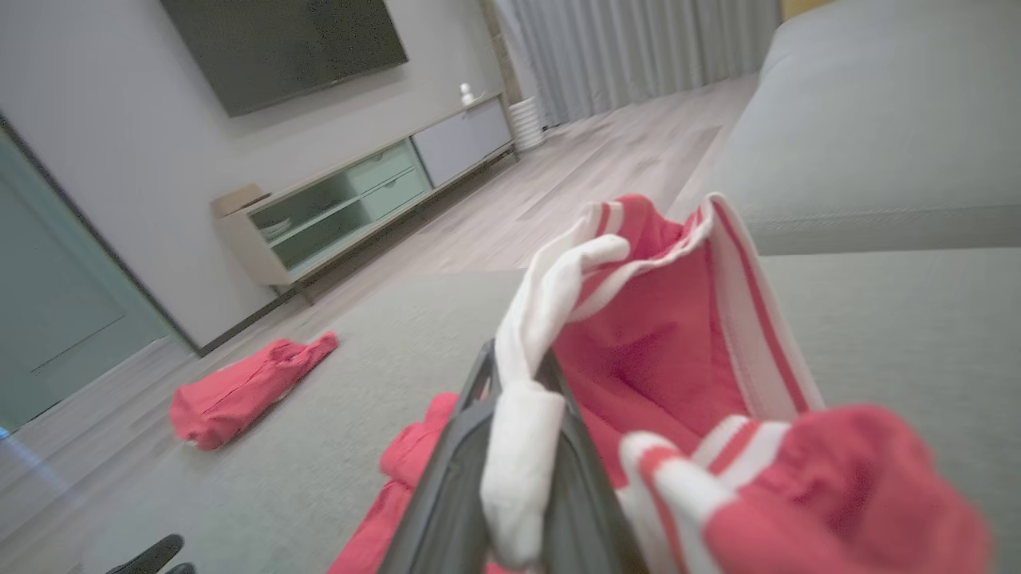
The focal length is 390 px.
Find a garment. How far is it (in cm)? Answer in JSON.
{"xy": [218, 405], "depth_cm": 36.7}
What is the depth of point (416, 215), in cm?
264.5
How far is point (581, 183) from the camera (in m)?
1.95
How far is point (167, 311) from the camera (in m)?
1.71
